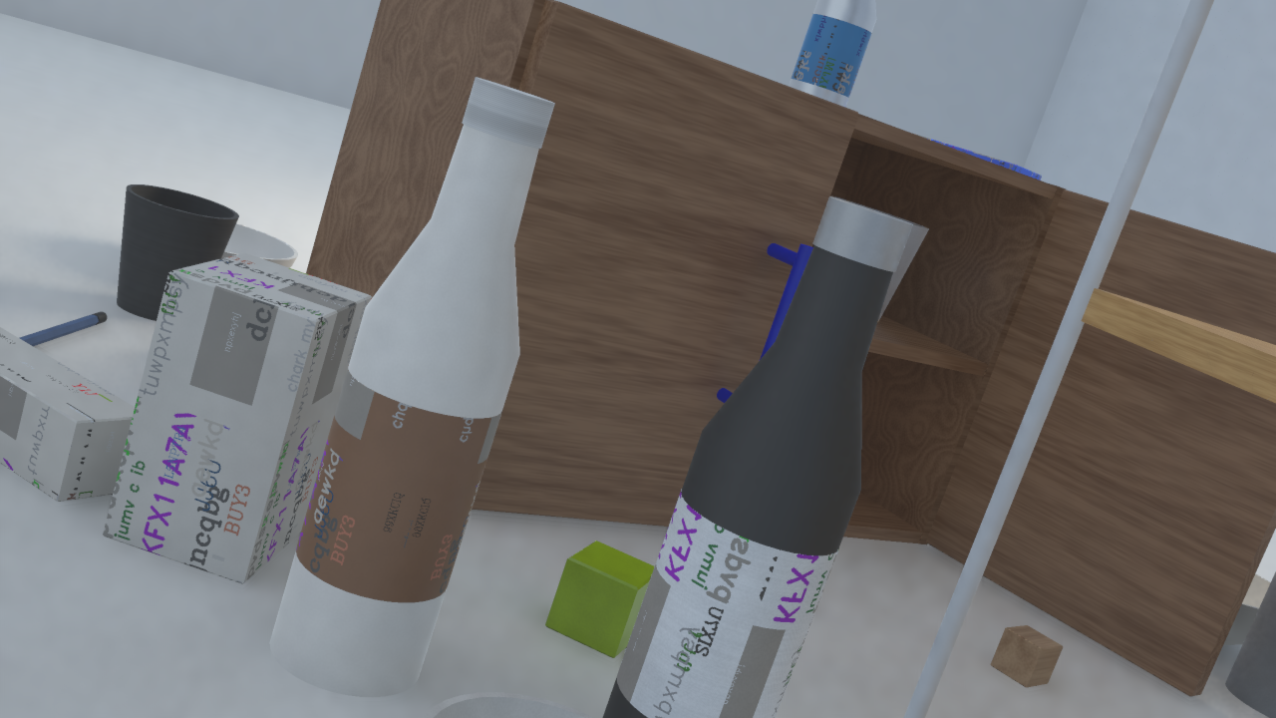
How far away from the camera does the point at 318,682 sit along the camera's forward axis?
0.474 m

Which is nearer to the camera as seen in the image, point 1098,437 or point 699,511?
point 699,511

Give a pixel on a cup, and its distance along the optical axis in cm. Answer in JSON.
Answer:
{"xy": [165, 241], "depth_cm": 83.9}

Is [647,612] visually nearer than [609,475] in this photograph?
Yes

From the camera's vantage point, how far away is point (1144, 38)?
413.9cm

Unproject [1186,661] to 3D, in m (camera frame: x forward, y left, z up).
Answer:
(0.790, -0.341, -0.188)

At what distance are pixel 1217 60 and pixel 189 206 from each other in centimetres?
378.5

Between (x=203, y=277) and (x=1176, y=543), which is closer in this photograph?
(x=203, y=277)

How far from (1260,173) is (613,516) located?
3614 millimetres

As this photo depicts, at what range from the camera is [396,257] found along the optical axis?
0.721 metres

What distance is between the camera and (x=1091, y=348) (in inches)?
33.71

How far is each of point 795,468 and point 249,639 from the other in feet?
0.741

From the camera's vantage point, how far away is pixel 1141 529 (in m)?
0.819

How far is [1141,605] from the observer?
32.05 inches

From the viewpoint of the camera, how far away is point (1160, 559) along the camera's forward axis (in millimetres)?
808

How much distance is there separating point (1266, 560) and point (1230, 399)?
0.603 metres

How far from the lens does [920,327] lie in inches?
37.92

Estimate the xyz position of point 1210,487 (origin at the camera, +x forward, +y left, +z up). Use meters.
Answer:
(0.790, -0.356, -0.080)
